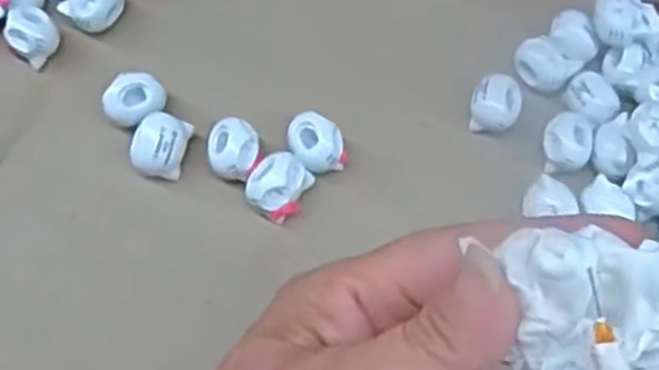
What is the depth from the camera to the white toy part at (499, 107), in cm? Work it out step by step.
Opposite edges: (496, 73), (495, 134)
Actual span across the line of sight ≈ 2.7 cm
Apparent span = √((496 - 495)² + (134 - 73)²) = 61 px
Focal length ≈ 870 px
Depth = focal length × actual span / apparent span = 870 × 2.7 / 61 = 38.5 cm
